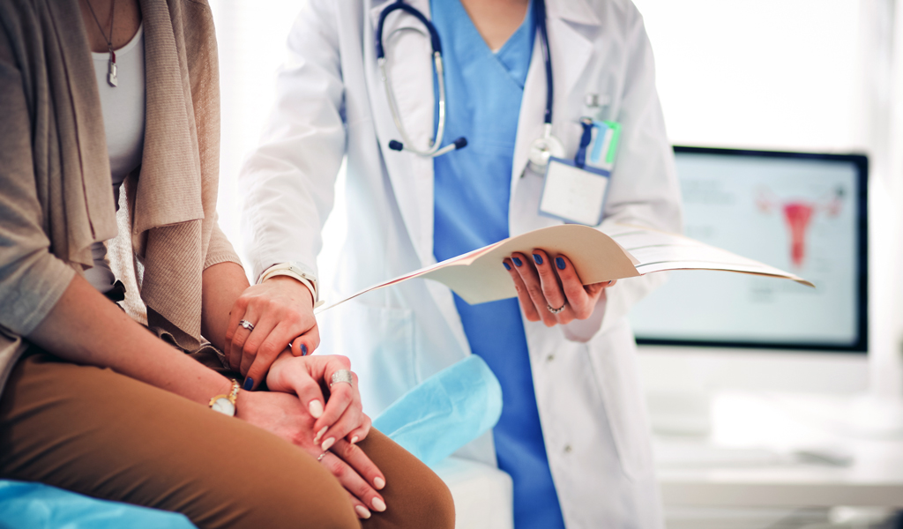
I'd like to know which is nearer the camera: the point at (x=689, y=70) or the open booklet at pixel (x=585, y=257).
The open booklet at pixel (x=585, y=257).

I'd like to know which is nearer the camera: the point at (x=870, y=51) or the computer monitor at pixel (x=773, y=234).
The computer monitor at pixel (x=773, y=234).

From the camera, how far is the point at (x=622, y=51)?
79.8 centimeters.

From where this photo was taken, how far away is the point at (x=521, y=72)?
79.8 centimeters.

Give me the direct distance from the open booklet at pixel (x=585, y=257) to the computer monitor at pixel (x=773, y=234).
75.2 centimeters.

